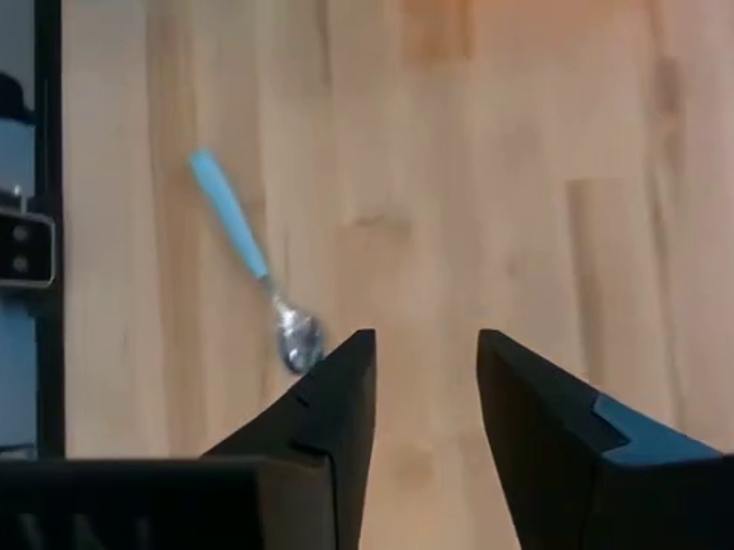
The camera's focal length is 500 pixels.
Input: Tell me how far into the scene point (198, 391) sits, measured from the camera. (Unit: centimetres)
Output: 30.6
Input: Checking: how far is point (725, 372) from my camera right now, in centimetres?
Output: 24.9
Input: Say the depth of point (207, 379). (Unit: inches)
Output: 12.0
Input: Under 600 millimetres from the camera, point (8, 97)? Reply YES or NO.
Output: YES
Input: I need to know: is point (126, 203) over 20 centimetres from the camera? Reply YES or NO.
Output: YES
